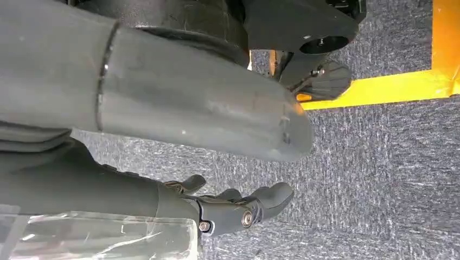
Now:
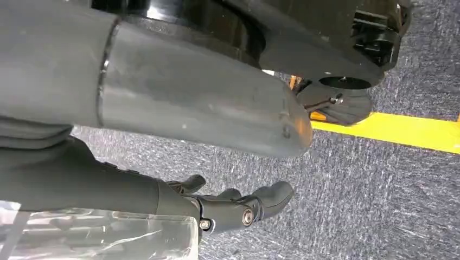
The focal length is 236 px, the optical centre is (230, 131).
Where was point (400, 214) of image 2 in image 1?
[405, 169]
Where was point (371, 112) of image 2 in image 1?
[352, 81]
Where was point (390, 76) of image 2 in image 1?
[360, 43]
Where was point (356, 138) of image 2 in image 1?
[344, 108]
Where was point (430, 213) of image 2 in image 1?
[431, 160]
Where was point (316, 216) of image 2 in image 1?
[327, 194]
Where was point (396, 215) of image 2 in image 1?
[401, 171]
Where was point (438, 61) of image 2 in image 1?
[398, 19]
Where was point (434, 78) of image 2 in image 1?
[400, 35]
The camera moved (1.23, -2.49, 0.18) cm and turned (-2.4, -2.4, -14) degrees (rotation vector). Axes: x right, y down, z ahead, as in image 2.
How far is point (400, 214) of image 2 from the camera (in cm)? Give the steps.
Match in image 1: (405, 169)
Lens distortion: small
With the camera's turn undone = (405, 169) rotated by (2.4, 2.4, 14) degrees = (405, 203)
Parallax in y = 203 - 214 = -11 px
Pixels from centre = 203 - 131 = 72 px
Depth = (focal length * move down - pixels from centre * move ahead) / parallax = (236 * (-2.49) - 72 * 0.18) / (-11) = (-587.64 - 12.96) / (-11) = -600.6 / (-11) = 54.6 cm
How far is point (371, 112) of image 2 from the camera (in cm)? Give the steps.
Match in image 1: (352, 81)
Lens distortion: small
With the camera's turn undone = (352, 81) rotated by (2.4, 2.4, 14) degrees = (376, 103)
Parallax in y = 103 - 112 = -9 px, too small to triangulate
Estimated depth ~ 58.9 cm
